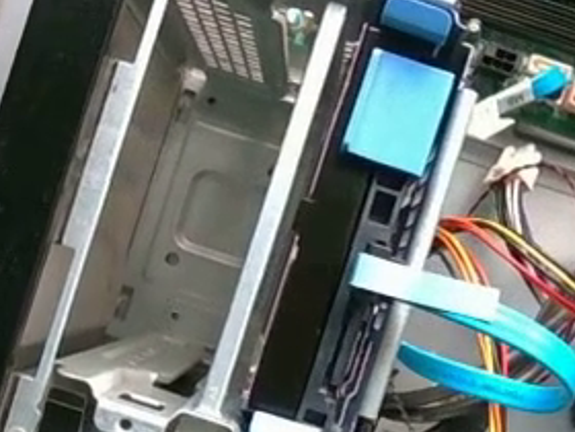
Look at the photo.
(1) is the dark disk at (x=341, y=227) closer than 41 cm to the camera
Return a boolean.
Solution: true
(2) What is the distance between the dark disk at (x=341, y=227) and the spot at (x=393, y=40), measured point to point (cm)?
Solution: ~4.8 cm
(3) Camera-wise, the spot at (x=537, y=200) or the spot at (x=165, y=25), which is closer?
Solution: the spot at (x=165, y=25)
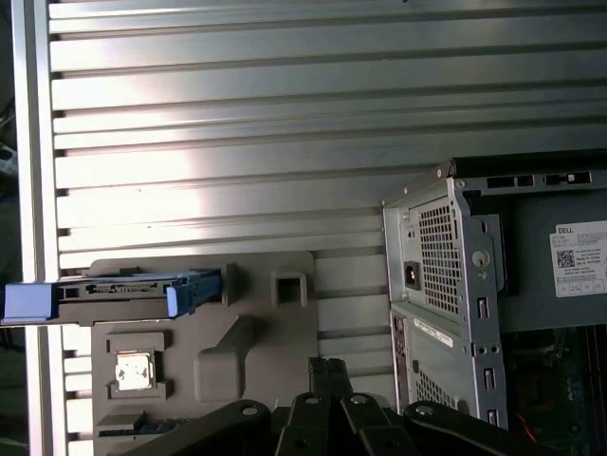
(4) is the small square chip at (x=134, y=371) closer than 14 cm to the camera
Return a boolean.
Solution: false
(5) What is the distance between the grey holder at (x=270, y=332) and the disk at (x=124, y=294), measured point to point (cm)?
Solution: ~17.6 cm
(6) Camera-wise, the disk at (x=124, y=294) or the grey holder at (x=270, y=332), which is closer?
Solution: the disk
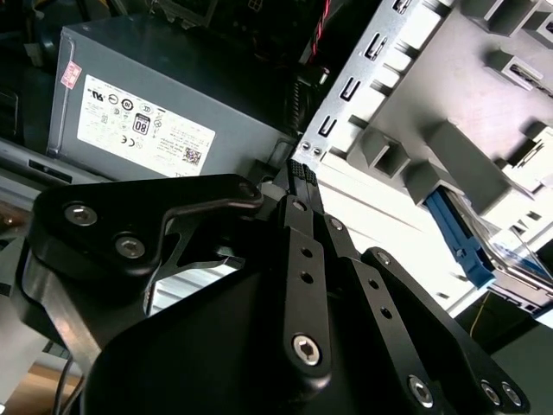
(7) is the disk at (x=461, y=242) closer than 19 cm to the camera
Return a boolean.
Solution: false
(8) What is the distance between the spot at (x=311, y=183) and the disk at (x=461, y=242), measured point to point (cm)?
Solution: ~19.1 cm
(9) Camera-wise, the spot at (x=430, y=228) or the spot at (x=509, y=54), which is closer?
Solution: the spot at (x=509, y=54)
